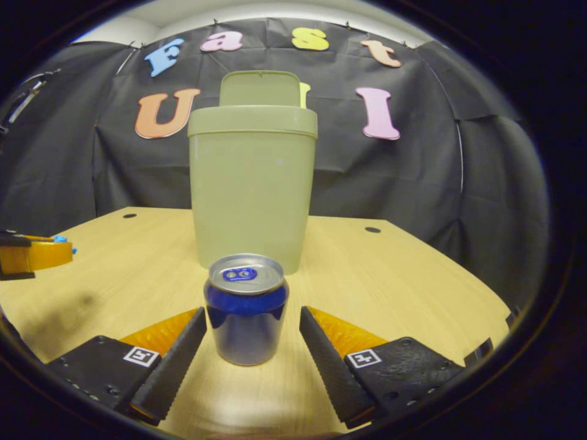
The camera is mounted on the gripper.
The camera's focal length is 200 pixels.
Depth estimate for the surface at column 322, row 109, please.
(1) 1269 mm
(2) 681 mm
(2) 681 mm

Depth estimate for the upright can seen at column 246, row 308, please.
(1) 114 mm
(2) 191 mm
(1) 114 mm

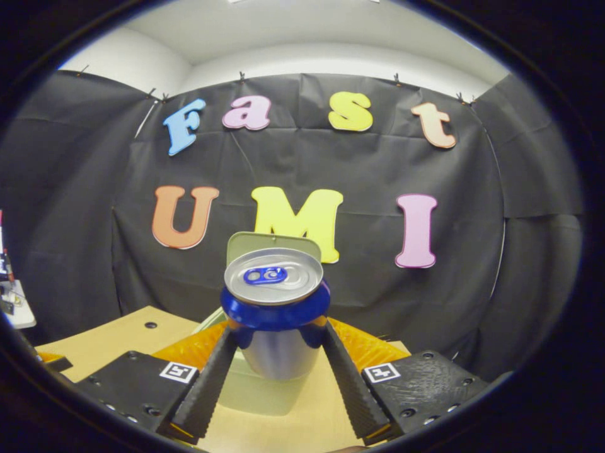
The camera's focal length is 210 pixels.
Depth estimate for the surface at column 116, row 201, please.
(1) 304 mm
(2) 139 mm
(3) 666 mm
(3) 666 mm

Depth estimate for the blue-and-silver pop can seen at column 275, row 311, please.
(1) 184 mm
(2) 43 mm
(3) 89 mm
(4) 382 mm
(3) 89 mm

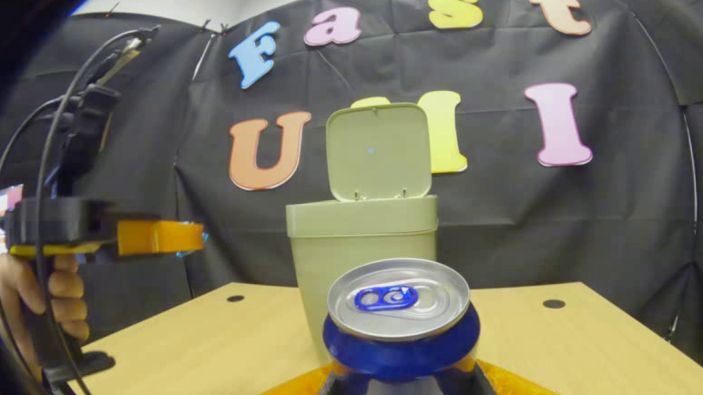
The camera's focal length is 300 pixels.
Depth estimate for the blue-and-silver pop can seen at column 402, row 355, please.
(1) 83 mm
(2) 42 mm
(3) 11 mm
(4) 21 mm
(1) 83 mm

Depth estimate for the bin seen at column 357, row 251, please.
(1) 348 mm
(2) 177 mm
(1) 348 mm

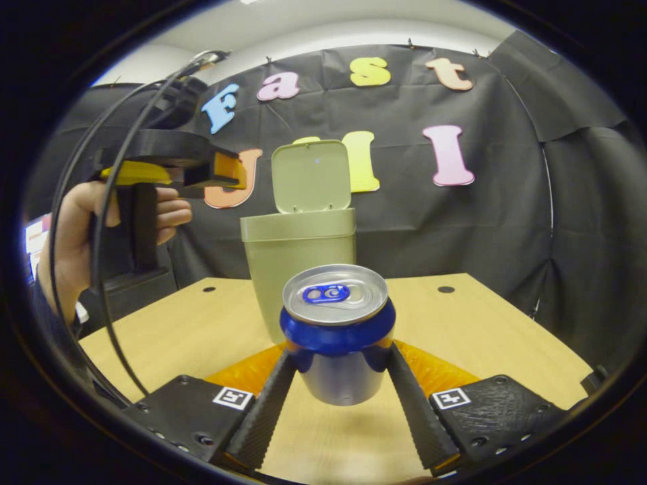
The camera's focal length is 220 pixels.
Depth estimate for the worktop seen at column 489, row 330, please.
(1) 320 mm
(2) 217 mm
(1) 320 mm

Depth estimate for the pop can seen at column 337, row 333, please.
(1) 37 mm
(2) 90 mm
(3) 23 mm
(4) 57 mm
(2) 90 mm

